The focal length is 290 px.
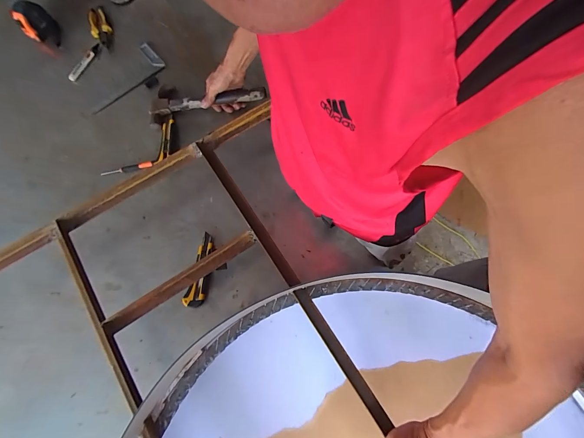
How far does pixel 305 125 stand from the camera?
29.7cm

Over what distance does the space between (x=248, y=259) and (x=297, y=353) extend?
8.59 inches

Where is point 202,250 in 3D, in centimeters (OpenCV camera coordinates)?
(-19.5, 6.9, 63.8)

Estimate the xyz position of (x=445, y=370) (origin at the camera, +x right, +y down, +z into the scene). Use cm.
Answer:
(31.1, 30.9, 59.2)

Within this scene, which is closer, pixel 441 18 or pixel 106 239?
pixel 441 18

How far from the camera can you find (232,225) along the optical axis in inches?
27.19

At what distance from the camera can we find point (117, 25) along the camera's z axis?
84.0 cm

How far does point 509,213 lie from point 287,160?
1.023 feet

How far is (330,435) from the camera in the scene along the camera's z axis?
0.646 metres

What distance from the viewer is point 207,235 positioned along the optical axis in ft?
2.141

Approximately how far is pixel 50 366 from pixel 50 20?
952mm

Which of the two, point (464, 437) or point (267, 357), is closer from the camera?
point (464, 437)

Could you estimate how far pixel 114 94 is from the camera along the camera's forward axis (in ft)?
2.596

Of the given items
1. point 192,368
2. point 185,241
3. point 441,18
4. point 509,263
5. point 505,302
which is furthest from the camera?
point 185,241

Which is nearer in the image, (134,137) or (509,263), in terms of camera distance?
(509,263)

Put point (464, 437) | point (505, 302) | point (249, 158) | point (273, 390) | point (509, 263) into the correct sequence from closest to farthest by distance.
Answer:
point (509, 263)
point (505, 302)
point (464, 437)
point (273, 390)
point (249, 158)

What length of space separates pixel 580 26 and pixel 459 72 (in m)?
0.045

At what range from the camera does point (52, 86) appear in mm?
1194

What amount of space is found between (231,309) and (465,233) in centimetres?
118.6

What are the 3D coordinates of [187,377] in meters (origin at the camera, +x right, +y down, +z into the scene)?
(-0.182, 0.275, 0.508)

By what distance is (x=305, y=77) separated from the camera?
232 millimetres

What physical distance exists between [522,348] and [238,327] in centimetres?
41.7

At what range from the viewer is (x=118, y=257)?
67.0 centimetres
